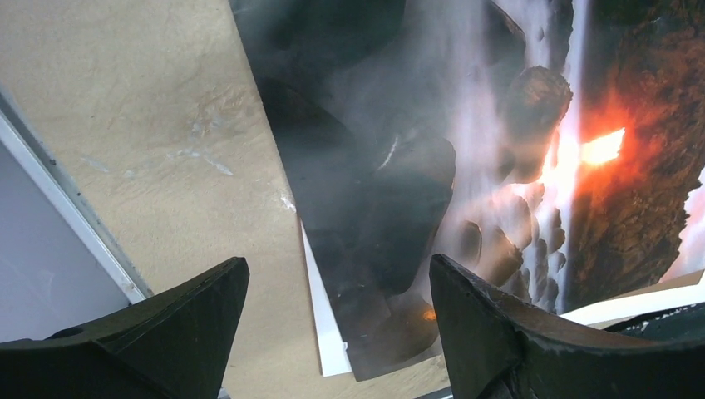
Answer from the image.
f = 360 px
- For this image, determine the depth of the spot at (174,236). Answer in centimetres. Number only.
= 21.9
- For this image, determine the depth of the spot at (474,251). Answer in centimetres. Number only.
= 26.6
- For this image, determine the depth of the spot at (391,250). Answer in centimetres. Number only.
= 25.2
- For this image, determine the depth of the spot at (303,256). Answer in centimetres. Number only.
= 24.2
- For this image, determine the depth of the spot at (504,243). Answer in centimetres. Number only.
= 26.7
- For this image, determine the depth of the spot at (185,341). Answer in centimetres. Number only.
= 9.2
